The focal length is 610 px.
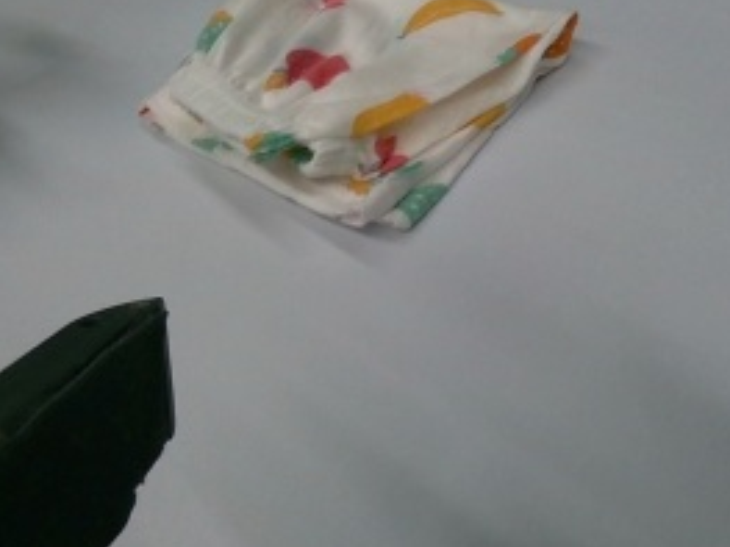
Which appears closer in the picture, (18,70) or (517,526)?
(517,526)

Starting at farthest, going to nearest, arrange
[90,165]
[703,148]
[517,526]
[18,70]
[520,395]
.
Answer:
[18,70] > [90,165] > [703,148] > [520,395] > [517,526]

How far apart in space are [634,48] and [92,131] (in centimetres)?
25.3

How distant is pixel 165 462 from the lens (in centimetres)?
17.8

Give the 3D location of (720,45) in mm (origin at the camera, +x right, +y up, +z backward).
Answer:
(144, 93, -234)

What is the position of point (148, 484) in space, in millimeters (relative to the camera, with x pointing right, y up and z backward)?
(-61, -60, -175)

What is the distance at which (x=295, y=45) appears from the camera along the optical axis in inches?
10.19

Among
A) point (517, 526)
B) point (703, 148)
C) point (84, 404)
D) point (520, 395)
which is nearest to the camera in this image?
point (84, 404)

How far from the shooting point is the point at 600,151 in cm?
21.3

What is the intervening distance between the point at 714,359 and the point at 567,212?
67 millimetres

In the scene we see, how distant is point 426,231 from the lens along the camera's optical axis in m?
0.208

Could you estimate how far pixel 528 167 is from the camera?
0.217m

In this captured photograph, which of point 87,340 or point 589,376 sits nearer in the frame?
point 87,340

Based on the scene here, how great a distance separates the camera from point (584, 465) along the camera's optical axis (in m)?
0.147

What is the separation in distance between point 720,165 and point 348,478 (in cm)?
15.8

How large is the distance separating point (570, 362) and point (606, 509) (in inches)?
1.59

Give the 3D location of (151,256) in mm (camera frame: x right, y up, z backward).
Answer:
(-80, 6, -234)

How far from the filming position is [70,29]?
389 millimetres

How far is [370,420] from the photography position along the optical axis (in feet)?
0.555

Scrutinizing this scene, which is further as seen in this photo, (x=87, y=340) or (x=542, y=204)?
(x=542, y=204)

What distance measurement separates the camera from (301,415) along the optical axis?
176mm

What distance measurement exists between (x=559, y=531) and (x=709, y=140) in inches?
5.77

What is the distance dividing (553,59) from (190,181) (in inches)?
6.31
